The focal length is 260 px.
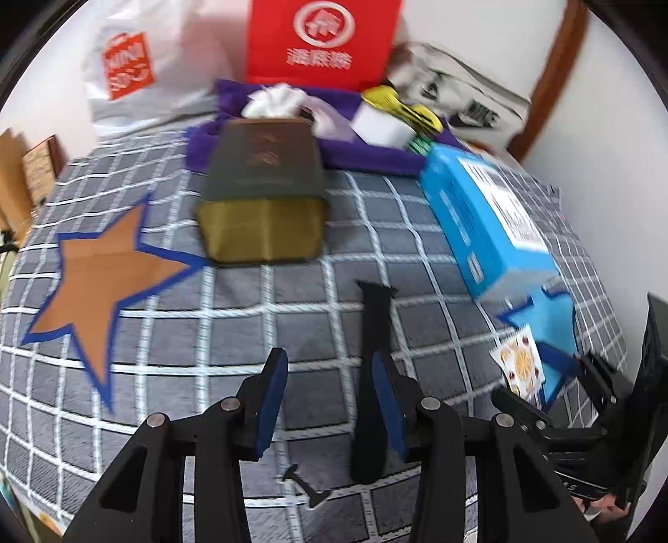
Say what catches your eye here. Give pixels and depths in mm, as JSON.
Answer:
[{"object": "dark green tin", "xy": [263, 196], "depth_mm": 128}, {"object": "black strap", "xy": [374, 334], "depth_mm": 166}, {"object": "purple cloth", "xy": [368, 150], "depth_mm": 230}]

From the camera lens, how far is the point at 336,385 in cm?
14.4

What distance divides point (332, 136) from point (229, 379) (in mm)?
285

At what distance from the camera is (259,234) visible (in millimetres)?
153

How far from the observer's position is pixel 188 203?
0.638 feet

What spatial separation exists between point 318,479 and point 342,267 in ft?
0.470

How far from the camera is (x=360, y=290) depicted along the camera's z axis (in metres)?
0.182

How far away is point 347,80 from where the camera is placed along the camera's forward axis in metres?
0.317

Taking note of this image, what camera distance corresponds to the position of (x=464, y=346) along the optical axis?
0.560 ft

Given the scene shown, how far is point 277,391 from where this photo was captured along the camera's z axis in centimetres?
9.5

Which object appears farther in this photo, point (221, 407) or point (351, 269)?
point (351, 269)

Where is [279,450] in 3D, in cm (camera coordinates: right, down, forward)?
(-2.8, 8.8, 11.9)

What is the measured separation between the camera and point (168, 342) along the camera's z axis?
136 millimetres

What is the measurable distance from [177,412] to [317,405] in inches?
3.28

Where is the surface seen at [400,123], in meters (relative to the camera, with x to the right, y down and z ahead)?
(0.081, -0.191, 0.242)

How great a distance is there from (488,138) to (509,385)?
495mm

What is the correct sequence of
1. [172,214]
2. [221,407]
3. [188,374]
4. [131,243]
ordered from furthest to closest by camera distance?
[172,214], [131,243], [188,374], [221,407]

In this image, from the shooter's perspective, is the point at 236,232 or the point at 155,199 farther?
the point at 155,199
